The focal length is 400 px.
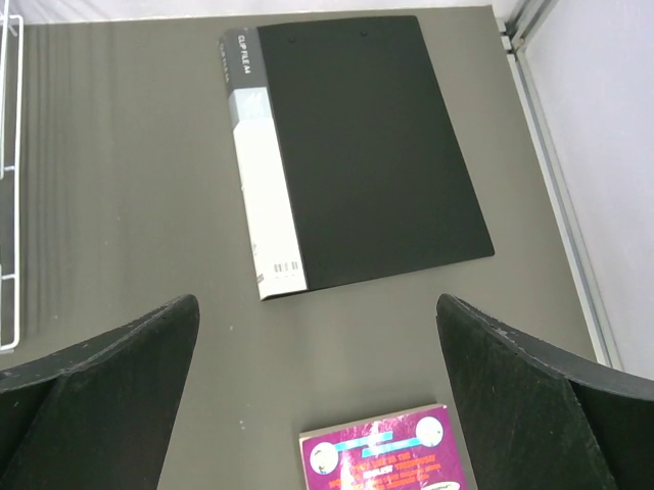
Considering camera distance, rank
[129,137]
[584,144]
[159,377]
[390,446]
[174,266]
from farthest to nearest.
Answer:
[584,144] > [129,137] > [174,266] > [390,446] > [159,377]

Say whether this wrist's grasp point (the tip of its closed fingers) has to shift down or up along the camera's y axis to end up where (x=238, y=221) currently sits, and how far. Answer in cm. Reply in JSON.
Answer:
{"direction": "up", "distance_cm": 4.8}

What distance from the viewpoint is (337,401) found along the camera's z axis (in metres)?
0.362

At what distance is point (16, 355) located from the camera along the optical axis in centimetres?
35.7

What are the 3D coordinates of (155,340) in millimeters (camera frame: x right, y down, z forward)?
(-47, 26, 110)

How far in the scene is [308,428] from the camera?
13.95 inches

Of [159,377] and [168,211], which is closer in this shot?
[159,377]

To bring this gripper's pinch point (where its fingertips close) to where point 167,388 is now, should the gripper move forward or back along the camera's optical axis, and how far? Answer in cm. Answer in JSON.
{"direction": "back", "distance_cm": 3.1}

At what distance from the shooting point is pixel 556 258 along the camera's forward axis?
41.6 centimetres

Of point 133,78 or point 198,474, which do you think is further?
point 133,78

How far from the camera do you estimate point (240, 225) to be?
40.6 centimetres

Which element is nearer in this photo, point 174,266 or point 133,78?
point 174,266

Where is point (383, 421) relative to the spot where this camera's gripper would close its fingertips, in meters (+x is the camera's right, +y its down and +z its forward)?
(0.052, 0.126, 0.187)

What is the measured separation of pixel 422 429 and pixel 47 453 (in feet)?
1.051

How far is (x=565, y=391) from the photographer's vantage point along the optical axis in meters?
0.071

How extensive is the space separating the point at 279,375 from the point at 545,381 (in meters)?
0.314

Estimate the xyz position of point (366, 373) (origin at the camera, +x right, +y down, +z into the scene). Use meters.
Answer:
(0.037, 0.116, 0.371)

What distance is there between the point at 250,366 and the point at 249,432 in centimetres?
5.6

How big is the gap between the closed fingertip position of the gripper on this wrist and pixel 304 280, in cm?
23.1

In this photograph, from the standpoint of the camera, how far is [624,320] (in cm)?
41.8

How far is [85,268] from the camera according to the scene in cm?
38.3

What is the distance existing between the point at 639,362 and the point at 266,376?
377 millimetres

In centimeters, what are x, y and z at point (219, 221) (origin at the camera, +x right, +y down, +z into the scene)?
(-10.9, -2.8, 40.6)

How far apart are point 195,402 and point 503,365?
12.73 inches

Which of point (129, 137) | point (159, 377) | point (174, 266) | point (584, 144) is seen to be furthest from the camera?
point (584, 144)

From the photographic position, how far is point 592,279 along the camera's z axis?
44.8 centimetres

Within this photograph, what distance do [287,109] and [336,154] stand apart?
74mm
